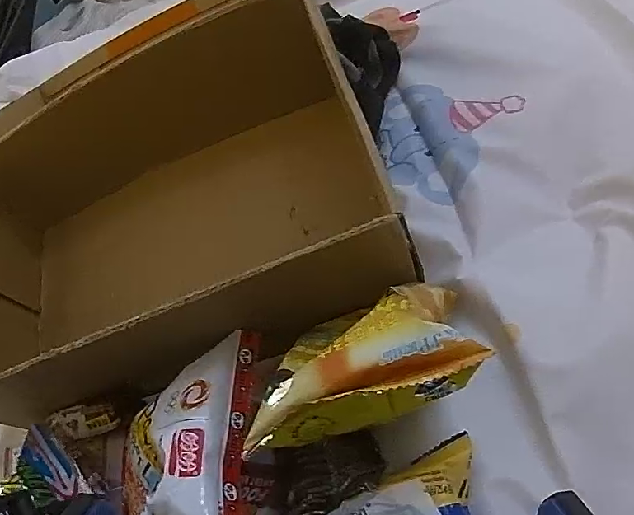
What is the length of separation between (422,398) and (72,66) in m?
0.469

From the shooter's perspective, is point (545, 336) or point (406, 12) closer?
point (545, 336)

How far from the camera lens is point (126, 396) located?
26.9 cm

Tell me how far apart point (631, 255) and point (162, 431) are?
9.21 inches

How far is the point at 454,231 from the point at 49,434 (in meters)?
0.256

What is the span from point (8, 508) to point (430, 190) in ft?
0.904

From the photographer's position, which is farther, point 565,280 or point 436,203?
point 436,203

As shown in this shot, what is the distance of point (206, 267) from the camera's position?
320 mm

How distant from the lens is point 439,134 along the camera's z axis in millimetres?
319

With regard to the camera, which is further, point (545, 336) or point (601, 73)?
point (601, 73)

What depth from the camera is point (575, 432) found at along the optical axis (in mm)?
180

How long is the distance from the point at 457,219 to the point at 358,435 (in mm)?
136

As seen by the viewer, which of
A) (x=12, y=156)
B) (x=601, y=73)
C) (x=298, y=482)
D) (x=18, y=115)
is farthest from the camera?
(x=18, y=115)

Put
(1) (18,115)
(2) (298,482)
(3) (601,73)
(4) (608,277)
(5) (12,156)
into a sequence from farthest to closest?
(1) (18,115)
(5) (12,156)
(3) (601,73)
(4) (608,277)
(2) (298,482)

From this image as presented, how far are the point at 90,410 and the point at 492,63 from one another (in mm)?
352

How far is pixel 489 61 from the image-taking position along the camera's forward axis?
0.339 m

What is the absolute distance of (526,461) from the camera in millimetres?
183

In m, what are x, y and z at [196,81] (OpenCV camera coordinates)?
(-0.078, -0.119, 0.316)

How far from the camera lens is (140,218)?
361 mm

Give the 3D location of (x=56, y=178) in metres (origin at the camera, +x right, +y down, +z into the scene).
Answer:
(-0.197, -0.068, 0.352)

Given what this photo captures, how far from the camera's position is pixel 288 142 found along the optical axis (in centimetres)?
34.9

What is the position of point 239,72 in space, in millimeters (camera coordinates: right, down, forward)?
(-50, -124, 320)

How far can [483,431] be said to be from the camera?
0.200 meters
